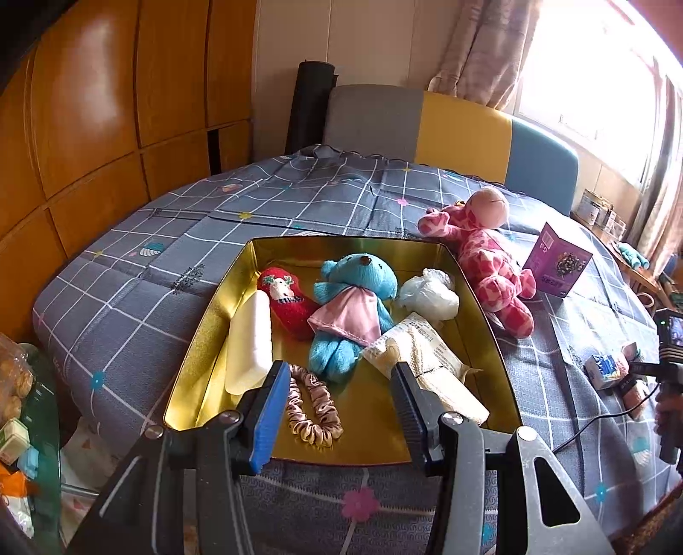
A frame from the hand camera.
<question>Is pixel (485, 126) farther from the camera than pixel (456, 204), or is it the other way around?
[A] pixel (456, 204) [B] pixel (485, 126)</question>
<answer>B</answer>
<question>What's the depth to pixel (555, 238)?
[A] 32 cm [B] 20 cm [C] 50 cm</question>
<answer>A</answer>
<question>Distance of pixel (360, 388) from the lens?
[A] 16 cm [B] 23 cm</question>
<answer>B</answer>
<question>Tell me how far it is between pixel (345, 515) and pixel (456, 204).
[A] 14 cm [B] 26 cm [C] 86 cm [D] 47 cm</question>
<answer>D</answer>
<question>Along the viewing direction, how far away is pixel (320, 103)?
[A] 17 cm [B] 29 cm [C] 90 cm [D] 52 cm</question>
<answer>C</answer>
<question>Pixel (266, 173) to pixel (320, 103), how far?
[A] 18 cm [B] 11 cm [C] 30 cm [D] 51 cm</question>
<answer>D</answer>
